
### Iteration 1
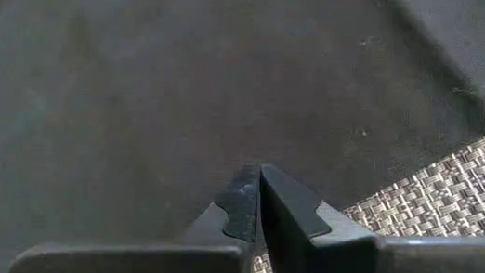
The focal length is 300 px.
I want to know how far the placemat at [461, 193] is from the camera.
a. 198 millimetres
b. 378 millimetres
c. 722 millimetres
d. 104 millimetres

d

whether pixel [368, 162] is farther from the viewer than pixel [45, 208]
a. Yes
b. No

b

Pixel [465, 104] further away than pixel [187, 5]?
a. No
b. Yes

a


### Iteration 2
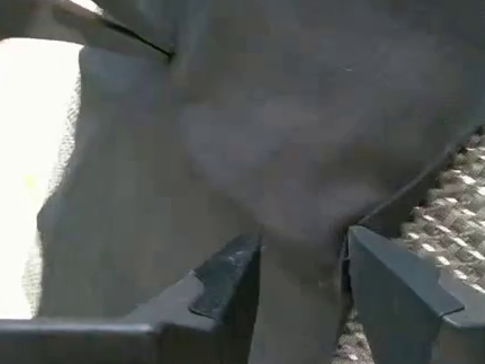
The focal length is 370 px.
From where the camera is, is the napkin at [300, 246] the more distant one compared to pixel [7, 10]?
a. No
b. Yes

a

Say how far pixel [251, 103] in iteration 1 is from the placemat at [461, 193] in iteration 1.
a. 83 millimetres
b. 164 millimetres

a

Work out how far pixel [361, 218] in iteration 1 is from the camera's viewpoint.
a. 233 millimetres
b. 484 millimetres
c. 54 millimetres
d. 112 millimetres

d

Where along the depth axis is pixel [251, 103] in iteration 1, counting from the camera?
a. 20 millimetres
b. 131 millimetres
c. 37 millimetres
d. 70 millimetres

b

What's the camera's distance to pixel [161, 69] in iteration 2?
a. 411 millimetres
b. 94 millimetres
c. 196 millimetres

c

